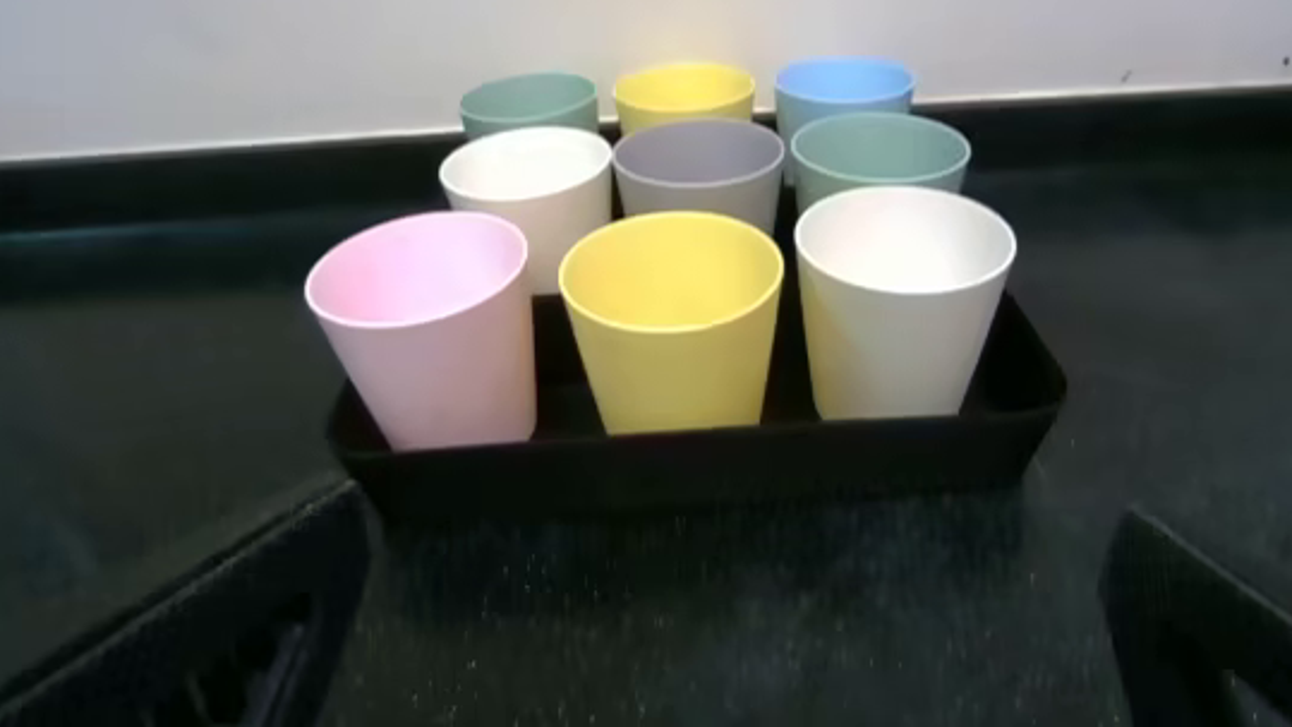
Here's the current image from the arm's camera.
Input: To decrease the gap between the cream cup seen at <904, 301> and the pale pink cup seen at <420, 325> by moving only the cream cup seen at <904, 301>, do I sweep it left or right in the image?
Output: left
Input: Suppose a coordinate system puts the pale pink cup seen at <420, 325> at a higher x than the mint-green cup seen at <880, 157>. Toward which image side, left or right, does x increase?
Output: left
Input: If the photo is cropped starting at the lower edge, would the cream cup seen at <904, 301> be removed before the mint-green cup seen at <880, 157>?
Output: yes
